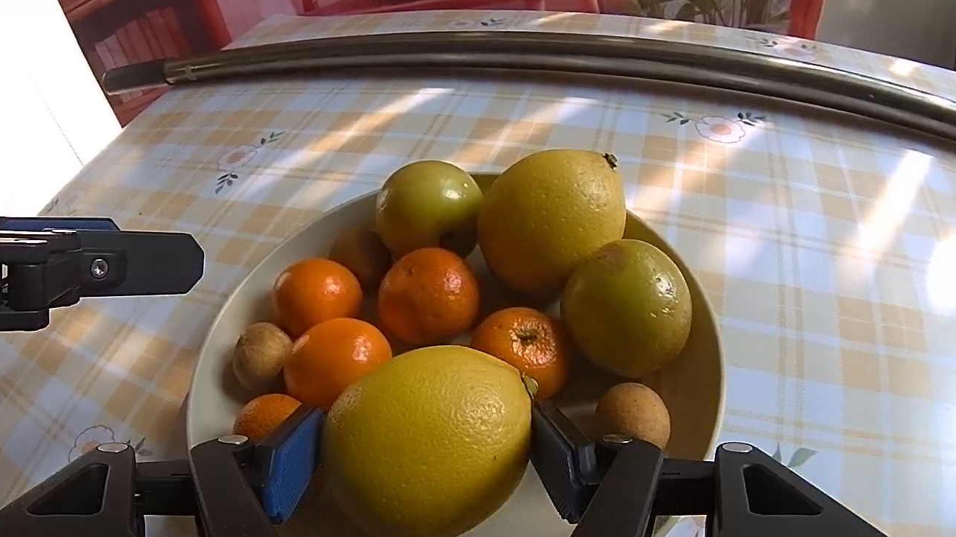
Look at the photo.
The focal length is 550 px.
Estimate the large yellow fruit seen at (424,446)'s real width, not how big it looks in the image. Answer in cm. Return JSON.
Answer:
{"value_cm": 5.1}
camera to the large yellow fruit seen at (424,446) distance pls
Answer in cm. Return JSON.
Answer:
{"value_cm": 11.0}
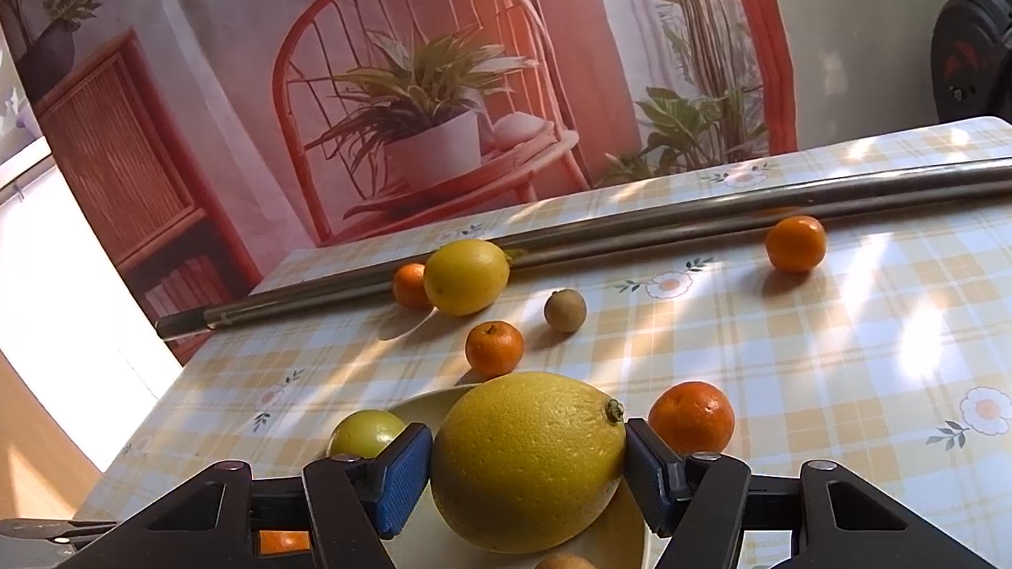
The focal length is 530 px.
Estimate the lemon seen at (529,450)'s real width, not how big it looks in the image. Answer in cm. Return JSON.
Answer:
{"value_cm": 4.6}
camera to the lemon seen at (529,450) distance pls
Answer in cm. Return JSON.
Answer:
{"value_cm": 11.9}
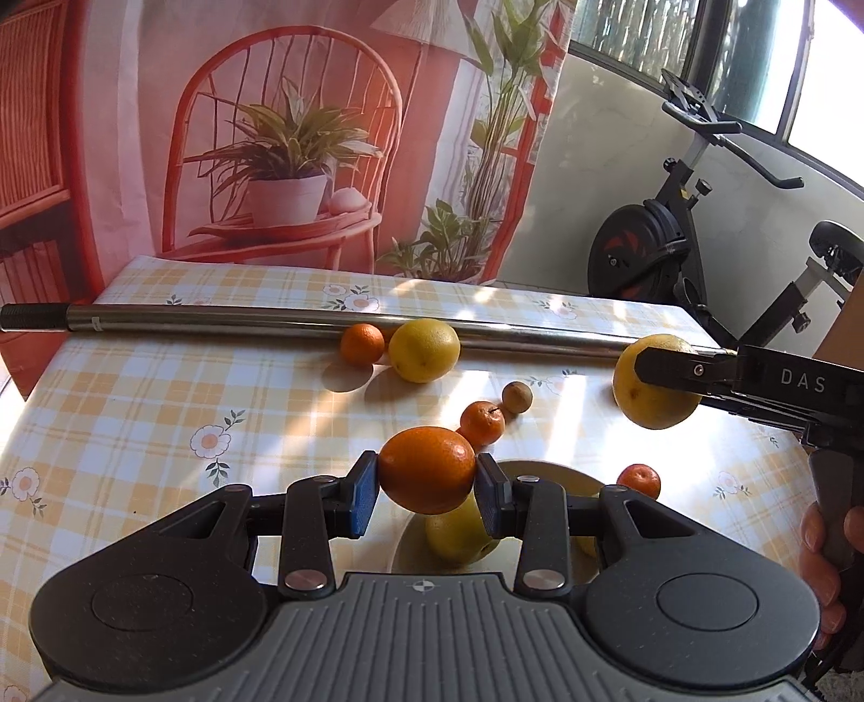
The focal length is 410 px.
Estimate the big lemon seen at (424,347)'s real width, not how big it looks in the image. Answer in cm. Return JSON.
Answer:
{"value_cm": 5.8}
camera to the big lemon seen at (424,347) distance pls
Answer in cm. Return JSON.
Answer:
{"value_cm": 32.4}
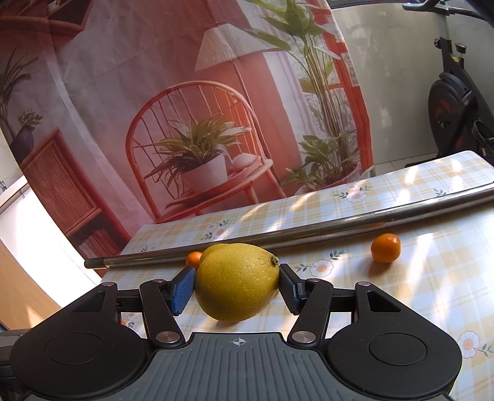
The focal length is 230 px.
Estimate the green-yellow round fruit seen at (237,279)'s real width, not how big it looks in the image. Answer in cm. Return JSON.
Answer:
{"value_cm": 4.6}
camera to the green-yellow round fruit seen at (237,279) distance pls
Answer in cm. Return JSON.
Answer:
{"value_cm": 12.0}
